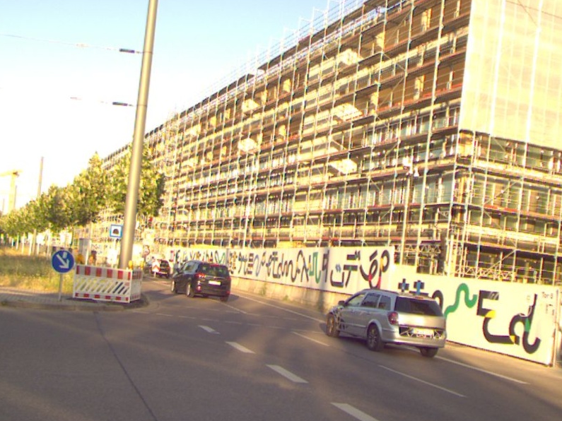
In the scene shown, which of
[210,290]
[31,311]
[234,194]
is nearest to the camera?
[31,311]

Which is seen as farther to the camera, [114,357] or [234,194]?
[234,194]

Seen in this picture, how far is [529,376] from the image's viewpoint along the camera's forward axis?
15.8 meters

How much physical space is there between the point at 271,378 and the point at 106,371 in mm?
2463

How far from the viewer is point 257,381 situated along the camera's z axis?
9804mm

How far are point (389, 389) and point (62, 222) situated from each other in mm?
37057

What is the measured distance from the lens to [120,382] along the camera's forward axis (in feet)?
26.9

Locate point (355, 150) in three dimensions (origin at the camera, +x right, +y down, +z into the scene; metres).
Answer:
(5.06, -3.90, 49.21)

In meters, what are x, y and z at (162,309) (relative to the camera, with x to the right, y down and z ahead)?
(-3.74, 3.00, 21.73)

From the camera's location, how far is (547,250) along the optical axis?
43685 mm

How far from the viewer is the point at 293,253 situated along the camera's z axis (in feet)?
128

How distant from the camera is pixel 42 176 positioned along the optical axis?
68085 mm

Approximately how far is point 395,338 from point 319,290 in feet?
60.9

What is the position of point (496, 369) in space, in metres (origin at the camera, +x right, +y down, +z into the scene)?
(5.11, 3.65, 16.61)

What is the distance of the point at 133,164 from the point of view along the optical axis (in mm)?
21274

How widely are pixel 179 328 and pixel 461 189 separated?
2857 cm

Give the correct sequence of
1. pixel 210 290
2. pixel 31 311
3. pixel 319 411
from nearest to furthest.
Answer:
1. pixel 319 411
2. pixel 31 311
3. pixel 210 290

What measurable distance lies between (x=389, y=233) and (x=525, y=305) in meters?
27.5

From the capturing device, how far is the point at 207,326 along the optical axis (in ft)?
57.7

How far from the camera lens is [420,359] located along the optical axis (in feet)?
54.4

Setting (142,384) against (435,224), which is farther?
(435,224)

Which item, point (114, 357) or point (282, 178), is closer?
point (114, 357)

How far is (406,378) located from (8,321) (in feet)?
24.6
